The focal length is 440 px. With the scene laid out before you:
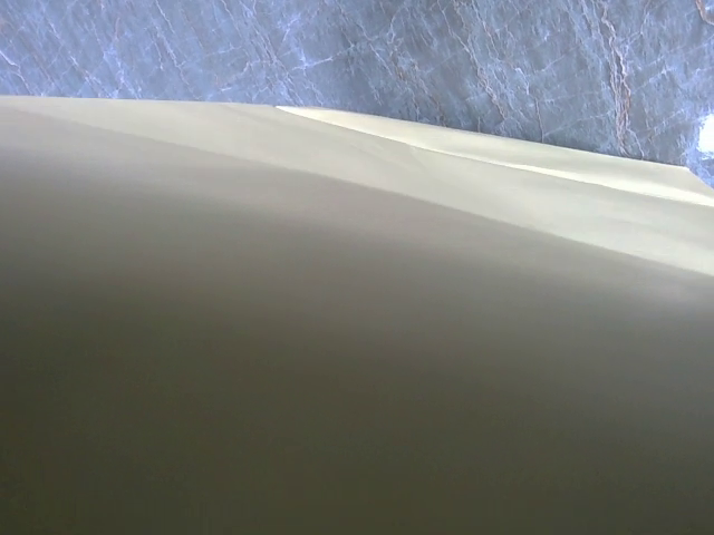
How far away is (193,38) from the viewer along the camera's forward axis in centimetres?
31.6

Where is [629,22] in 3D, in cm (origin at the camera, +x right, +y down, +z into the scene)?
(12.8, -11.8, 20.7)

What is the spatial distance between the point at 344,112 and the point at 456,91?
7.6 cm

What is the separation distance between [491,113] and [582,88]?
0.05 metres

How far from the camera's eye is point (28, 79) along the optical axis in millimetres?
419

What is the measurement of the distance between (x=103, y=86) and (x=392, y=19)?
0.28 m

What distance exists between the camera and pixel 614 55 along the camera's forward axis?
0.22m

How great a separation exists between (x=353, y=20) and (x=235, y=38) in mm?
92

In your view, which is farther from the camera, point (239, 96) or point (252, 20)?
point (239, 96)

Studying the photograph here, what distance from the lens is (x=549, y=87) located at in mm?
235

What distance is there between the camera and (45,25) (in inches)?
14.72

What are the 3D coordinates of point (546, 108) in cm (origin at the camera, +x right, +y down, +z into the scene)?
(10.1, -8.9, 24.1)

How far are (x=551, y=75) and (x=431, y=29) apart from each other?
7.1 centimetres

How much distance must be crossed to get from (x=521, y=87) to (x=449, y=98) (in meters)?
0.04

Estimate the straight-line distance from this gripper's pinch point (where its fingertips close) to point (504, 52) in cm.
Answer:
18.0

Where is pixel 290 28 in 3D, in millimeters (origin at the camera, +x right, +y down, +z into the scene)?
(-47, -156, 281)

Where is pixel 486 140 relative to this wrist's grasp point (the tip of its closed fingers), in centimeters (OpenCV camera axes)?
(7.4, -9.3, 10.5)

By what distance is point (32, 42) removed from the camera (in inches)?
15.40

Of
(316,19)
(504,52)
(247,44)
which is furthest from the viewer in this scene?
(247,44)

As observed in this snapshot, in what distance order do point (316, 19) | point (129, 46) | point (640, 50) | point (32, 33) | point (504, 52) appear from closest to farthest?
point (640, 50) → point (504, 52) → point (316, 19) → point (129, 46) → point (32, 33)

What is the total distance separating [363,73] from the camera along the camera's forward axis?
0.28 metres

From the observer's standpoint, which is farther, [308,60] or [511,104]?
[308,60]

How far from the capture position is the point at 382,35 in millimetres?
259

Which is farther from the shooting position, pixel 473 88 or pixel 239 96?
pixel 239 96

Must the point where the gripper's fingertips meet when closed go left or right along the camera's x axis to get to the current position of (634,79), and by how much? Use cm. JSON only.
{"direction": "right", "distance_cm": 13.8}

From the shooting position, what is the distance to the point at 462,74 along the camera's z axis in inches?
9.86
